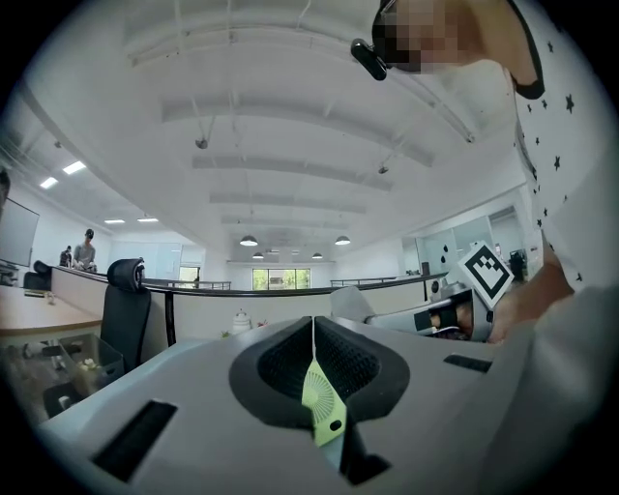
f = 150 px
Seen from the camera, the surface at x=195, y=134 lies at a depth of 1.9 meters.
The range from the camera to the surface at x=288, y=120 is 1.8 meters.
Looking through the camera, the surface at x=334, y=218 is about 5.6 meters away.
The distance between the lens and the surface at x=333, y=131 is 2.1 meters.
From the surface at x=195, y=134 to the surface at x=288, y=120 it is 1.8 meters.
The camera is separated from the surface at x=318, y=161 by 3.1 meters.
